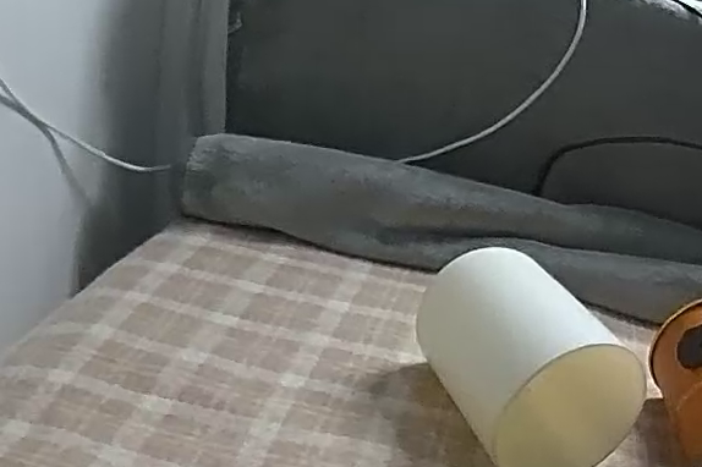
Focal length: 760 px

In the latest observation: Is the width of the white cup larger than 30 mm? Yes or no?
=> Yes.
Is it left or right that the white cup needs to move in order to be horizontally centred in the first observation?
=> Left.
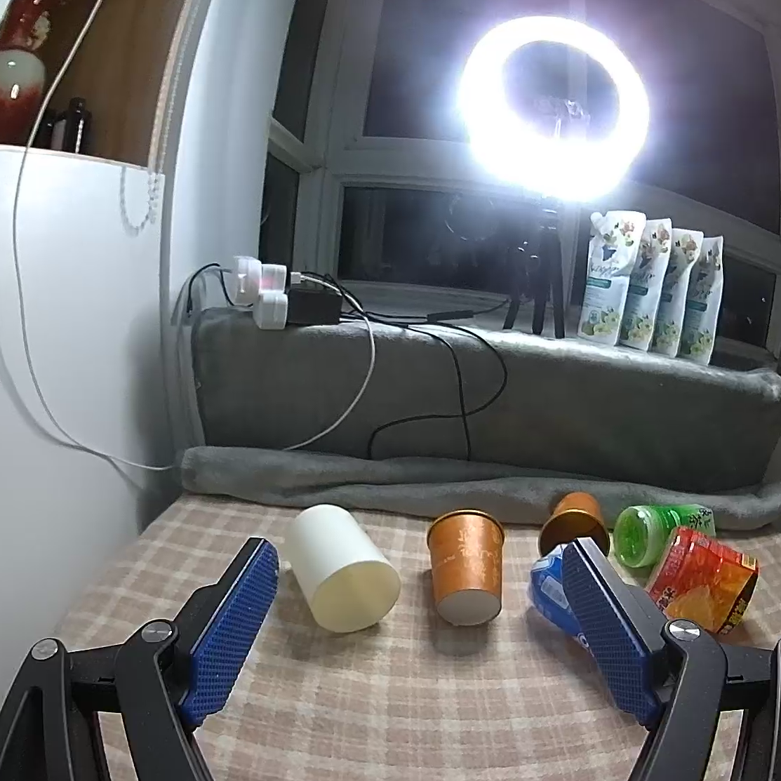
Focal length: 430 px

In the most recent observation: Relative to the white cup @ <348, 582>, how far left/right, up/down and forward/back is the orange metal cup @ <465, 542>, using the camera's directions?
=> Right by 89 mm, up by 17 mm and forward by 53 mm.
